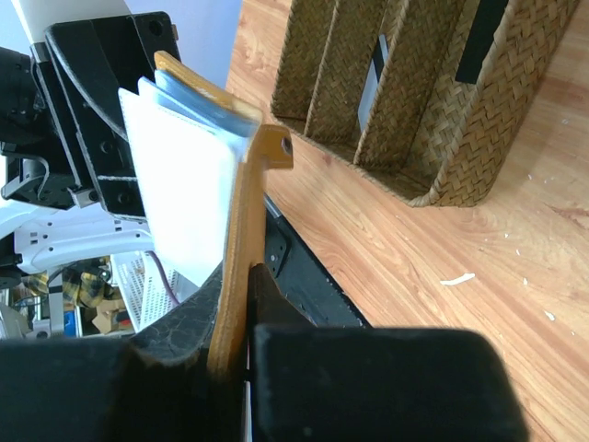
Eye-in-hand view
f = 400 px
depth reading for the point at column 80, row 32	17.4 cm.
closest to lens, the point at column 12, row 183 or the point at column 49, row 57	The point at column 49, row 57.
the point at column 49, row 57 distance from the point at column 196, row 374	19.4 cm.
